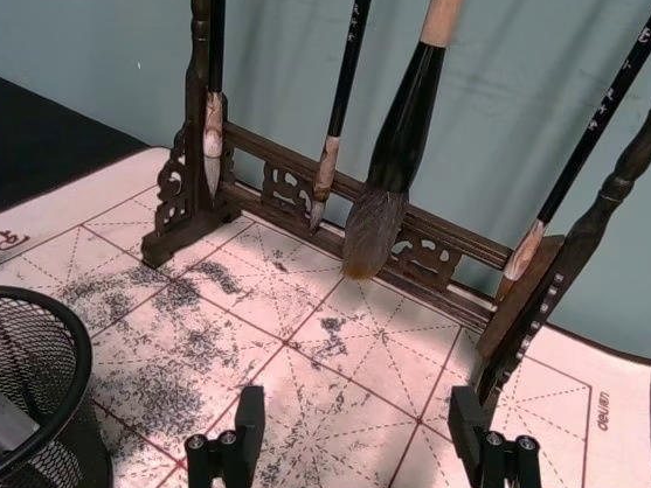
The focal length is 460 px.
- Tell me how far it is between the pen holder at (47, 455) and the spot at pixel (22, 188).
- Roughly 31.2 cm.
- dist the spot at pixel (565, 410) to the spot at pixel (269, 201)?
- Roughly 24.8 cm.
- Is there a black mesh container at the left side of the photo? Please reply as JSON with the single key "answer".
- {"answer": "yes"}
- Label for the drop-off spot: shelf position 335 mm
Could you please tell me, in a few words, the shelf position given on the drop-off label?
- 335 mm
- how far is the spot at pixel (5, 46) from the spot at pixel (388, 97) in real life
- Roughly 46.4 cm.
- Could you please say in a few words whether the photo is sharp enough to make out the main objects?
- Yes, reasonably sharp
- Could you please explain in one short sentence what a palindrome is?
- A palindrome is a word or phrase that reads the same forwards and backwards.
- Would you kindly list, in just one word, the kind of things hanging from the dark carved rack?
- Brushes
